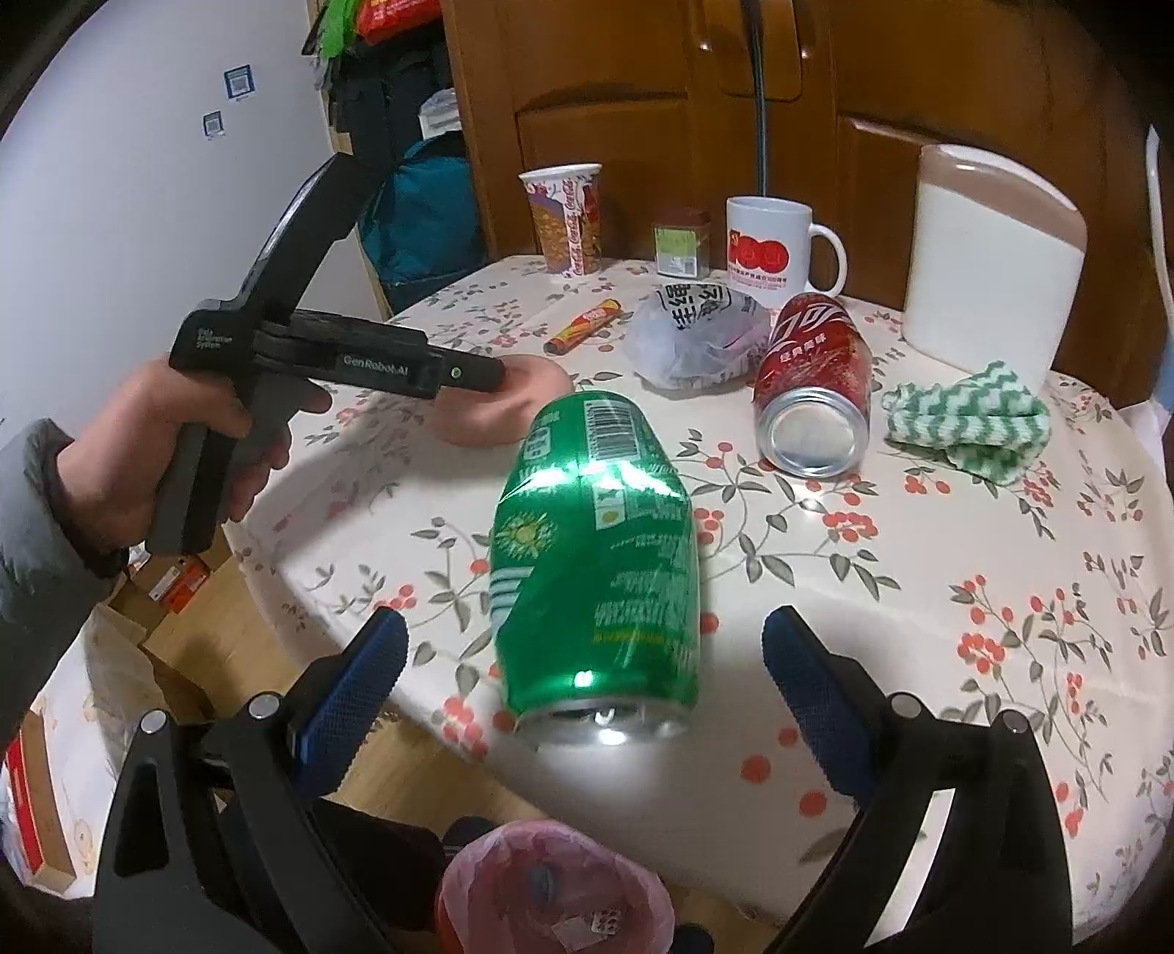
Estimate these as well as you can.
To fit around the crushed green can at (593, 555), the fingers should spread 7.2 centimetres.
